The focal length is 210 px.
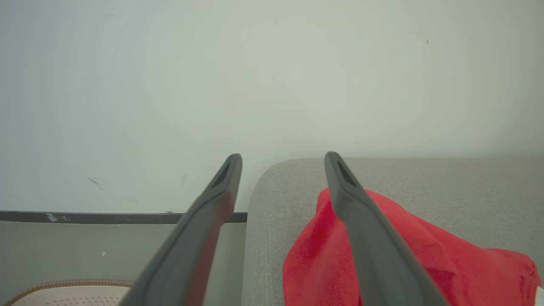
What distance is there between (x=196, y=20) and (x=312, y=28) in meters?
0.222

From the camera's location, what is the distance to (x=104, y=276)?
1.723ft

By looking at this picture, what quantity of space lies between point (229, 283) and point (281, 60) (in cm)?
56.0

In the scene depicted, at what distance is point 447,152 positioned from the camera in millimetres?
580

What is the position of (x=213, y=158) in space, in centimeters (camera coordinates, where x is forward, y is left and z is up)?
(56.5, 16.1, -2.0)

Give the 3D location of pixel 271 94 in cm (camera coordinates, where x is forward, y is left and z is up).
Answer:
(47.8, 0.2, 12.7)

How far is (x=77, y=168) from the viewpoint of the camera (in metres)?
0.562

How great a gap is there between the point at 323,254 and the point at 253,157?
403 millimetres

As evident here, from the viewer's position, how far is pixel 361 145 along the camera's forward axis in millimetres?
559

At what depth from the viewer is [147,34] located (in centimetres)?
40.3

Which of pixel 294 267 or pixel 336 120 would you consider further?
pixel 336 120

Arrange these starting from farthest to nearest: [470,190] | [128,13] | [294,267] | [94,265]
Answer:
[94,265] → [128,13] → [470,190] → [294,267]

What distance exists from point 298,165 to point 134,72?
1.312 ft

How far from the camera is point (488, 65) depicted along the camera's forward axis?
44.9cm

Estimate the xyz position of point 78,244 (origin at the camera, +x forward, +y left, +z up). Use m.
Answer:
(0.601, 0.584, -0.280)

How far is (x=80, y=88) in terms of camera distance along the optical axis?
45.1cm

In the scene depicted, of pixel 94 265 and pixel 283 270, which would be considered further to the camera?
pixel 94 265

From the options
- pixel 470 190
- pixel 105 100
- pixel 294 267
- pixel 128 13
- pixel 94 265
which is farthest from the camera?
pixel 94 265

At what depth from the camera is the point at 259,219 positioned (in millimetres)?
340

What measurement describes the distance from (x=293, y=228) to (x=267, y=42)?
35.2 cm

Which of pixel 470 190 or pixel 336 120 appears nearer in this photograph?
pixel 470 190

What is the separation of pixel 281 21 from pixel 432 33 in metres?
0.308

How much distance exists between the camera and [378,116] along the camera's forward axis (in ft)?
1.689
